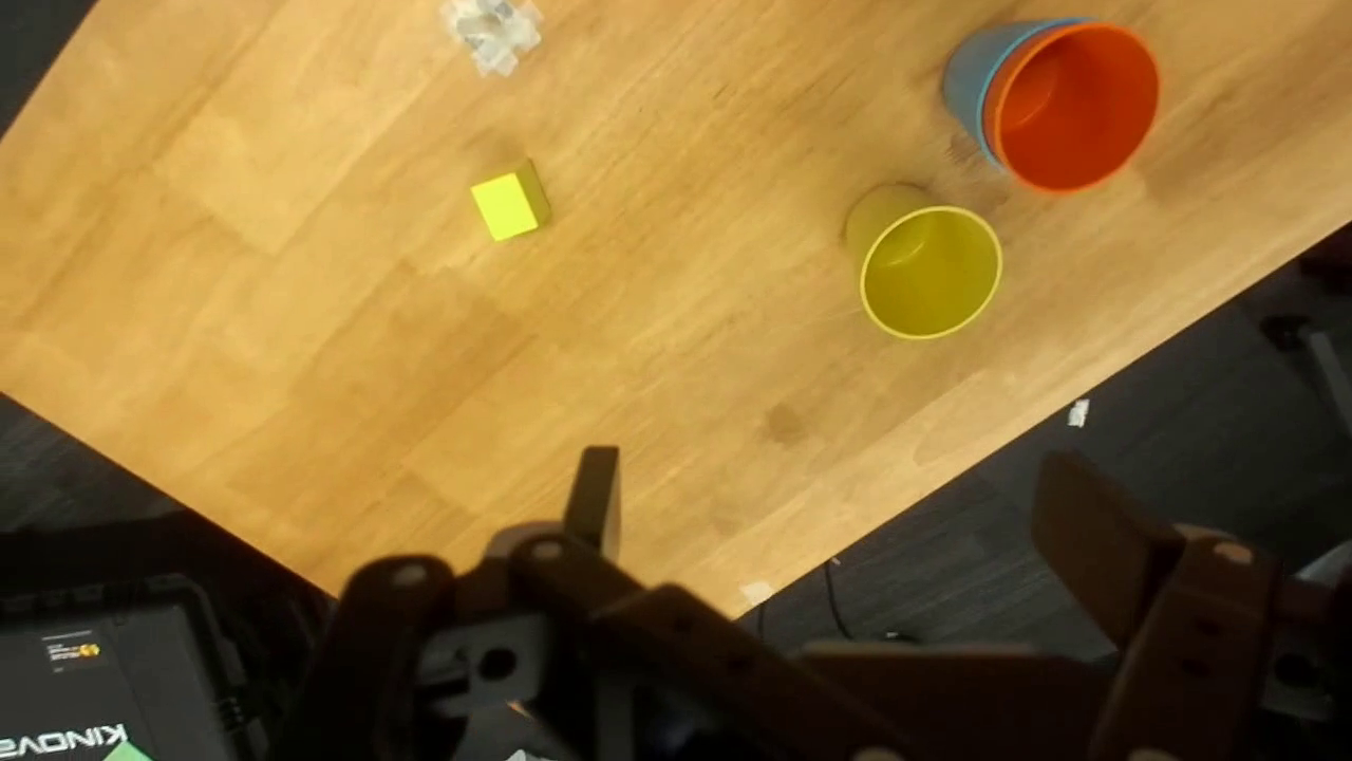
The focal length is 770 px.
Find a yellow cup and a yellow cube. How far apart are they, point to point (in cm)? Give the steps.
Yellow cup: pixel (922, 244), depth ≈ 49.1 cm
Yellow cube: pixel (509, 197), depth ≈ 44.7 cm
Gap in the image plane ≈ 25.3 cm
Depth gap = 49.1 - 44.7 = 4.4 cm
Total distance = sqrt(gap in the image plane^2 + depth gap^2) = sqrt(25.3^2 + 4.4^2) = 25.7 cm
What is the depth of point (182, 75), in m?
0.429
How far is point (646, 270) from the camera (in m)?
0.504
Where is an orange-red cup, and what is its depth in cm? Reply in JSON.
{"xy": [1072, 96], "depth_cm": 40.9}
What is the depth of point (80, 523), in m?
1.464
